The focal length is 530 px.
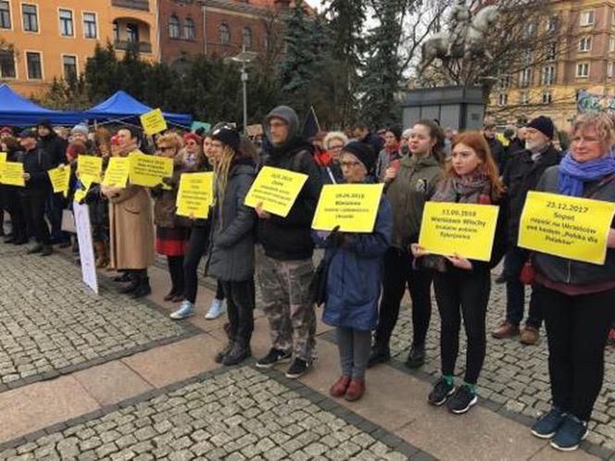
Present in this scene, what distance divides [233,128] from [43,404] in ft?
8.37

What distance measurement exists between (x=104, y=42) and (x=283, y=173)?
51437 mm

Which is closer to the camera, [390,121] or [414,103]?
[414,103]

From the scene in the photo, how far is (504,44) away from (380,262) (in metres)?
25.4

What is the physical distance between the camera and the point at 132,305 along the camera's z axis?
6098mm

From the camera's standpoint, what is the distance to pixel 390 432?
11.3 ft

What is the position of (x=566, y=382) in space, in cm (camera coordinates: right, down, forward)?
(160, 94, 330)

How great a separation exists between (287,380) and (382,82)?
2876 cm

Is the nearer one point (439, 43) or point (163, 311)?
point (163, 311)

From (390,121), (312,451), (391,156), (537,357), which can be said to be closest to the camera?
(312,451)

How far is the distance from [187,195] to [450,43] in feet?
43.9

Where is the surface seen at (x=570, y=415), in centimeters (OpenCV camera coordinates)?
(162, 114, 329)

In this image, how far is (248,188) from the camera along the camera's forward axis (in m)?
4.21

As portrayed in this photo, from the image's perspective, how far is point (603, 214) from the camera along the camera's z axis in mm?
2828

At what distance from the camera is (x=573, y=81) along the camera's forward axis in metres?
66.4

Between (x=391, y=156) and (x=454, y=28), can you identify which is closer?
(x=391, y=156)

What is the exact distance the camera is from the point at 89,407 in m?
3.85

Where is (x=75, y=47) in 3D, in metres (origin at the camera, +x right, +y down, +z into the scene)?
(-20.65, -16.28, 47.47)

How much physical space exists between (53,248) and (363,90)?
2493 cm

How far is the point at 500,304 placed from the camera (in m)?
6.07

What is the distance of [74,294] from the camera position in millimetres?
6516

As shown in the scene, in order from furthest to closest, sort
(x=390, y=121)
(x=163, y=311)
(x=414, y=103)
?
(x=390, y=121), (x=414, y=103), (x=163, y=311)

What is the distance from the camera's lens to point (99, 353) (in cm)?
480
